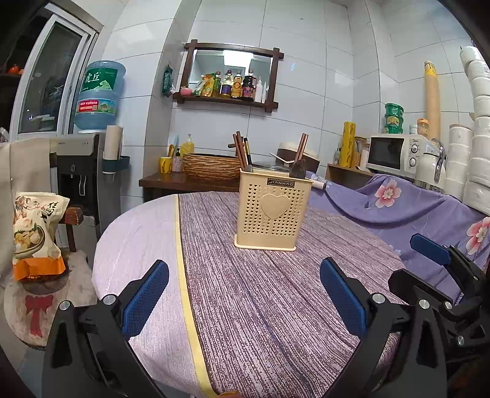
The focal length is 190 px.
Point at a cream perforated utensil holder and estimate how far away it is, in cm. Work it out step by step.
Position in the image: (273, 208)
Edges: (238, 207), (303, 213)
Apparent span = √((303 - 238)² + (213 - 207)²) = 65 px
True span ≈ 13.0 cm
Depth = focal length × true span / apparent span = 190 × 13.0 / 65 = 38.0 cm
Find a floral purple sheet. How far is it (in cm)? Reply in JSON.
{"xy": [398, 205], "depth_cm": 64.7}
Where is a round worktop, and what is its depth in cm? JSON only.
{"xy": [260, 306], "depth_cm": 22.7}
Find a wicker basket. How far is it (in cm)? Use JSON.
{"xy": [211, 165], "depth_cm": 94.9}
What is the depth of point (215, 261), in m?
0.320
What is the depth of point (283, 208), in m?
0.357
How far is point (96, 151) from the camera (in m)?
0.654
